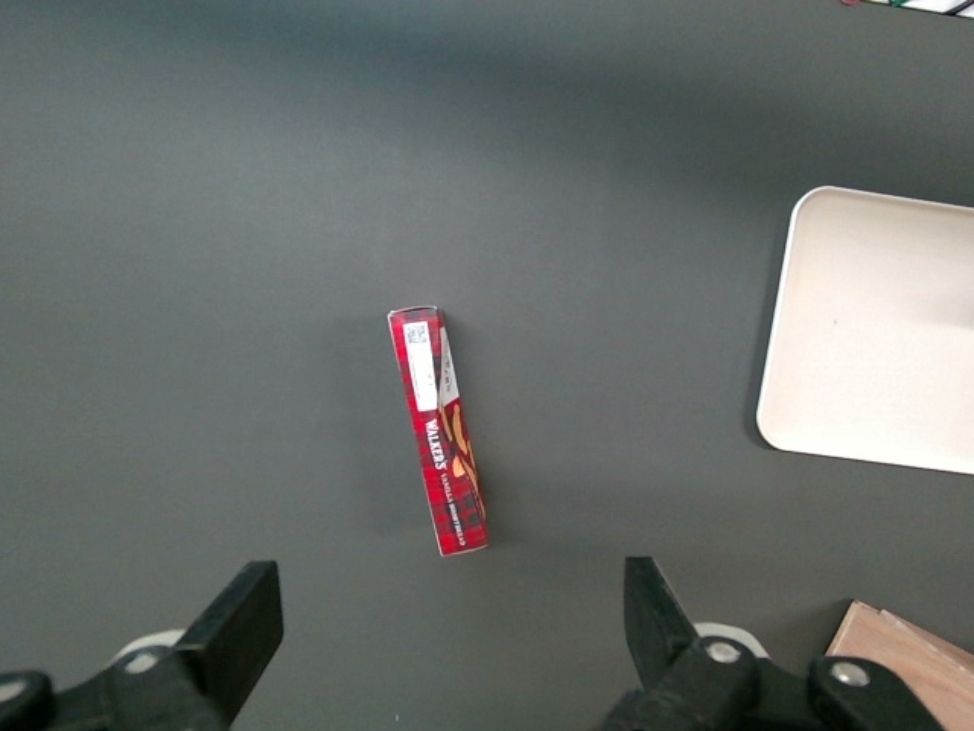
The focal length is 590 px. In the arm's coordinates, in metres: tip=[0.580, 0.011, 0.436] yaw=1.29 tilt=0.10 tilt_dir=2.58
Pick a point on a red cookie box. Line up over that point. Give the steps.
Red cookie box: pixel (443, 433)
Going straight down, the gripper lands at: (465, 396)
Offset right in the image ≈ -0.017 m
Offset up in the image ≈ -0.021 m
Image right, in the arm's axes = (cos(yaw), sin(yaw)) = (cos(1.29), sin(1.29)) = (0.277, 0.961)
Image up, in the arm's axes = (-sin(yaw), cos(yaw)) = (-0.961, 0.277)
Move = offset right × image right + offset up × image up = -0.017 × (0.277, 0.961) + (-0.021) × (-0.961, 0.277) = (0.015, -0.022) m
Goal = tip + move = (0.580, 0.011) + (0.015, -0.022) = (0.595, -0.011) m
Length of the move = √(0.015² + (-0.022)²) = 0.027 m
Lined up to begin with (within 0.02 m)? 0.027 ≥ 0.02, so no
